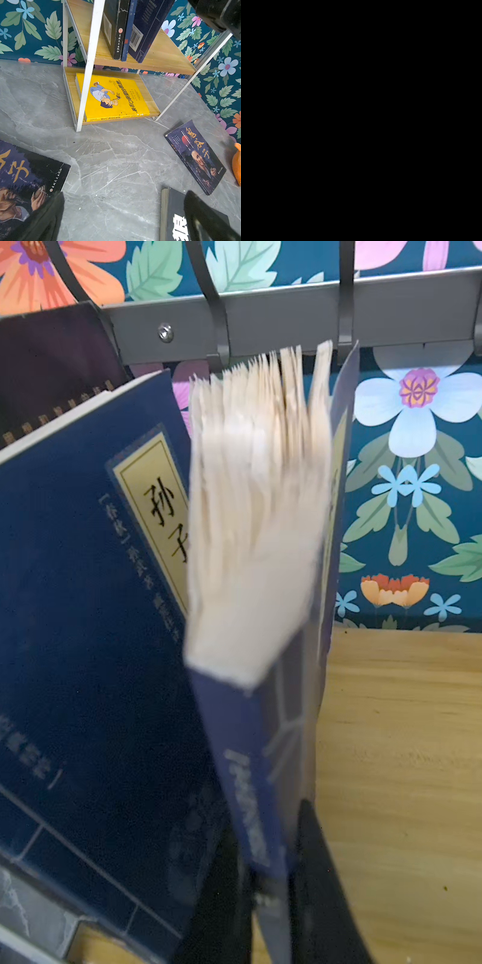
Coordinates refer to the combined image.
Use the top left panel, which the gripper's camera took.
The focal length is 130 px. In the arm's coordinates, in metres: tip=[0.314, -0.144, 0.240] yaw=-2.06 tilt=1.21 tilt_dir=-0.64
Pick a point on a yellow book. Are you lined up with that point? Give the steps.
Yellow book: pixel (113, 97)
Where the gripper would land if it went straight down: (78, 230)
Gap right in the picture ≈ 0.030 m
Gap up in the picture ≈ 0.296 m
Picture right, in the arm's axes = (cos(yaw), sin(yaw)) = (cos(-2.06), sin(-2.06)) = (-0.470, -0.883)
Picture up, in the arm's axes = (-sin(yaw), cos(yaw)) = (0.883, -0.470)
Move = gap right × picture right + gap up × picture up = 0.030 × (-0.470, -0.883) + 0.296 × (0.883, -0.470) = (0.247, -0.166) m
Target = tip + move = (0.314, -0.144) + (0.247, -0.166) = (0.561, -0.310) m
Distance to move = √(0.247² + (-0.166)²) = 0.298 m
Lined up (within 0.02 m)? 0.298 ≥ 0.02, so no
